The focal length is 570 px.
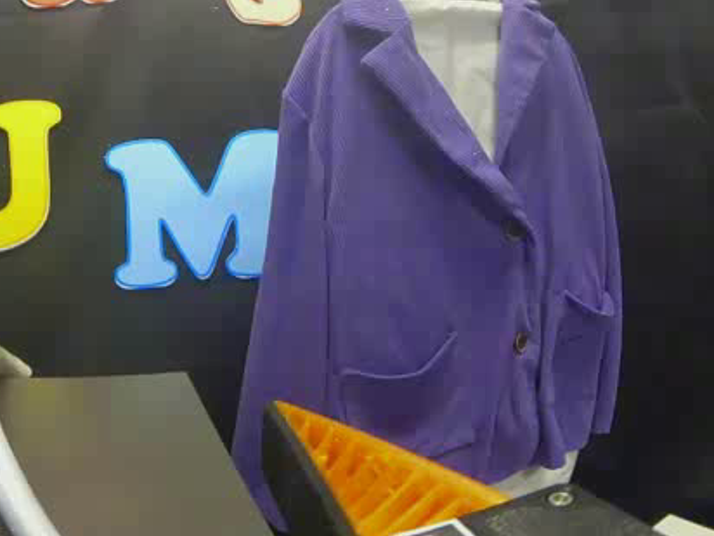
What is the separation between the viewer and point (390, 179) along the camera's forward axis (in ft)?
1.64

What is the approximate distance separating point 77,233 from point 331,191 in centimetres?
63.0

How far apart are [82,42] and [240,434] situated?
0.83 metres

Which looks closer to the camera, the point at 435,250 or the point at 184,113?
the point at 435,250

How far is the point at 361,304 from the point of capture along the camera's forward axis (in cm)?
49.9

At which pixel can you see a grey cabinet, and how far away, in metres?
[111, 470], 0.348 metres

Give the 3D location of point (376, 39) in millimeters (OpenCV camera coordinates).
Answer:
(30, -228, 476)

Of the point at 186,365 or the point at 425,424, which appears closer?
the point at 425,424

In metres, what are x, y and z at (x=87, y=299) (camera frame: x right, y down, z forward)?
(-0.469, 0.074, 0.927)

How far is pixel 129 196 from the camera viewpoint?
93.7cm

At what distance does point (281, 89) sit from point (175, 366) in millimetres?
637

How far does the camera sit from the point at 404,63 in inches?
18.71

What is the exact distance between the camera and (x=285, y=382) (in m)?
0.51

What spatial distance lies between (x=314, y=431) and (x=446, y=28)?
0.50 meters

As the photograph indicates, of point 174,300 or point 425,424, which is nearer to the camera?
point 425,424

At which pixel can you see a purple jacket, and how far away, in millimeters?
(432, 240), 517 millimeters

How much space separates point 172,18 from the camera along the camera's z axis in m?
0.93

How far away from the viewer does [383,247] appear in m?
0.50

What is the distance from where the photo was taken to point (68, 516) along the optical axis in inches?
11.34
